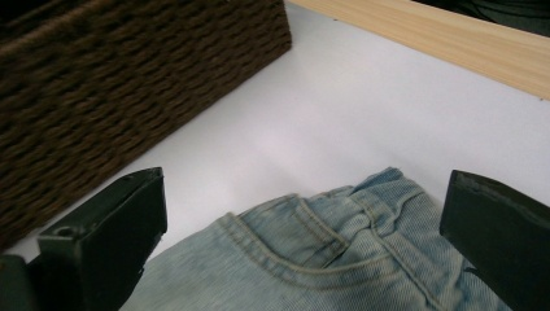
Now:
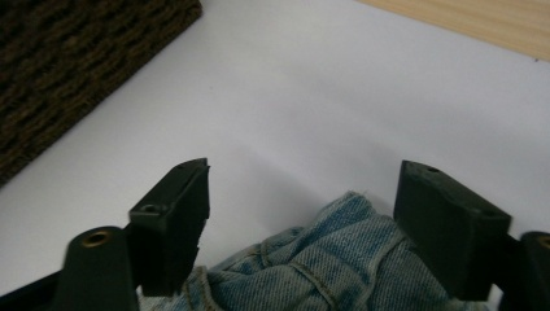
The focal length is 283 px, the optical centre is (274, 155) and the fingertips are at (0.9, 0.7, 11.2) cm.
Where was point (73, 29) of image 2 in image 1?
[217, 52]
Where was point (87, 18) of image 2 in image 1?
[226, 46]
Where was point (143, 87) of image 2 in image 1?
[247, 94]
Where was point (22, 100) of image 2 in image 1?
[179, 93]
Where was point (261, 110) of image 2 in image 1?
[329, 116]
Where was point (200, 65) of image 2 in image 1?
[288, 82]
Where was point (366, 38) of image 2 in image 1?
[413, 75]
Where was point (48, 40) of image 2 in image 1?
[203, 58]
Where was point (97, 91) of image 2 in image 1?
[218, 93]
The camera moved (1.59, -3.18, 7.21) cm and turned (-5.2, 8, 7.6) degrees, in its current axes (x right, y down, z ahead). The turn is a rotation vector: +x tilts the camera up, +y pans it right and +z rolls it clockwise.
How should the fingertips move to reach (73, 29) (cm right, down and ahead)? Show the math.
In image 1: (217, 52)
Lens distortion: small
Without the rotation = (217, 52) rotated by (5.2, -8, -7.6) degrees = (155, 29)
Disparity in x = 155 - 73 = 82 px
Pixels from centre = 155 - 274 = -119 px
Depth = (focal length * move right - pixels from centre * move ahead) / disparity = (283 * 1.59 - (-119) * 7.21) / 82 = (449.97 - (-857.99)) / 82 = 1307.96 / 82 = 16.0 cm
Right of the camera: about -11.5 cm
Down from the camera: about -7.2 cm
Offset = (right, down, depth) - fingertips = (-11.5, -7.2, 16.0) - (0.9, 0.7, 11.2) = (-12.4, -7.9, 4.8) cm
Would closing now pinch that exact spot? no
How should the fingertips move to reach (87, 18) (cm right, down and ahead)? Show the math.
In image 1: (226, 46)
Lens distortion: small
Without the rotation = (226, 46) rotated by (5.2, -8, -7.6) degrees = (164, 21)
Disparity in x = 164 - 87 = 77 px
Pixels from centre = 164 - 274 = -110 px
Depth = (focal length * move right - pixels from centre * move ahead) / disparity = (283 * 1.59 - (-110) * 7.21) / 77 = (449.97 - (-793.1)) / 77 = 1243.07 / 77 = 16.1 cm
Right of the camera: about -10.8 cm
Down from the camera: about -7.9 cm
Offset = (right, down, depth) - fingertips = (-10.8, -7.9, 16.1) - (0.9, 0.7, 11.2) = (-11.7, -8.6, 4.9) cm
Would closing now pinch that exact spot? no
